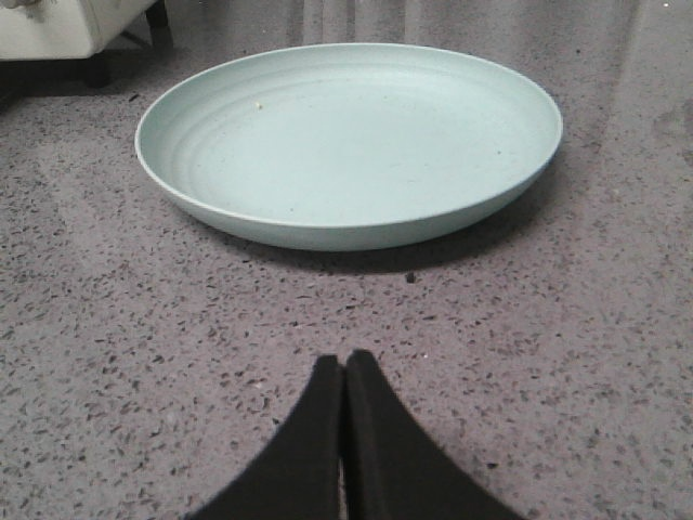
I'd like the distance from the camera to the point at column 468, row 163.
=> about 0.266 m
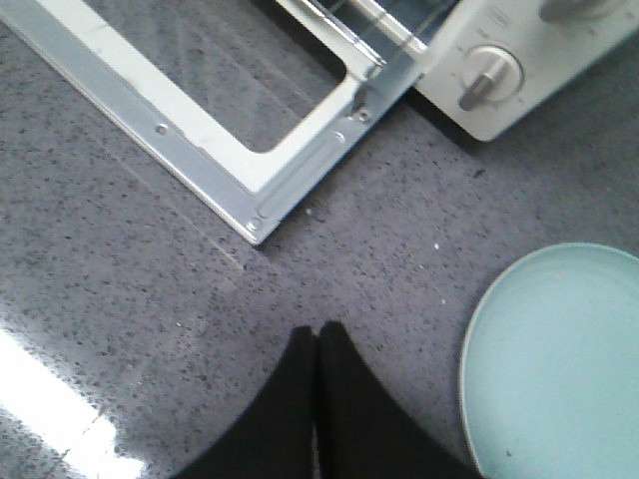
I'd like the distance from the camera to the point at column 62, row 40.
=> about 0.287 m
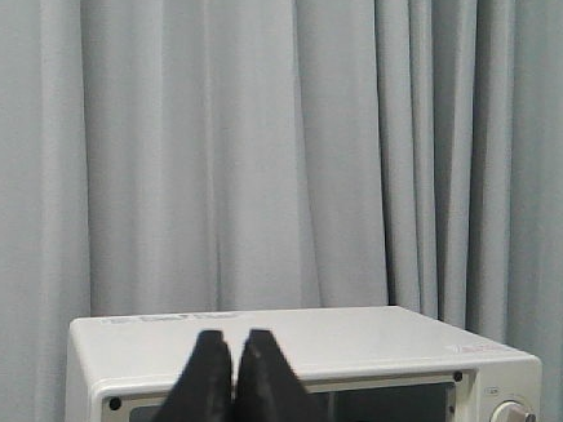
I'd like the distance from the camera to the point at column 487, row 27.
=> about 0.917 m
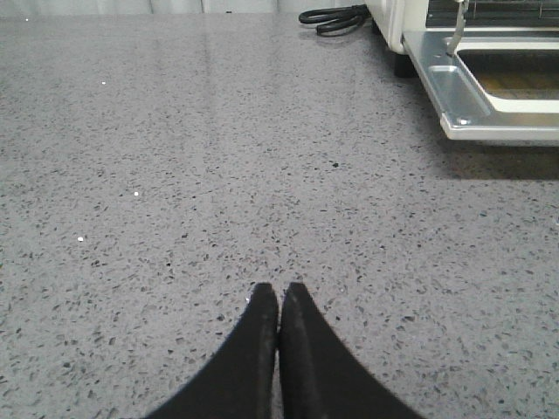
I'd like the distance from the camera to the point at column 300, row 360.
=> about 0.078 m
